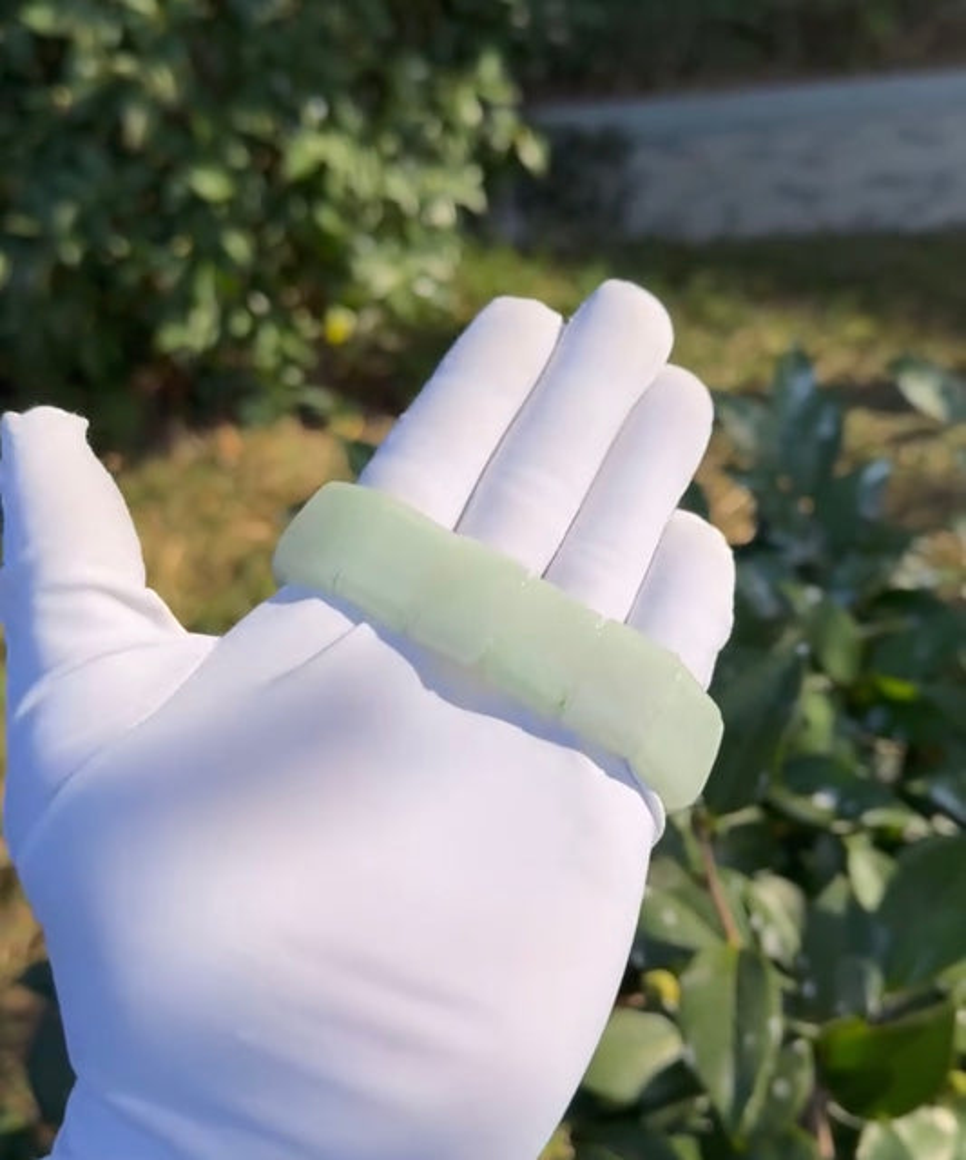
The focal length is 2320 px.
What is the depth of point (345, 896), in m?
0.338
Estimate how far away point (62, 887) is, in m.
0.346
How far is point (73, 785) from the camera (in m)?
0.348
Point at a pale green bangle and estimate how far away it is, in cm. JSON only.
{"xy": [510, 633], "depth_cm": 35.4}
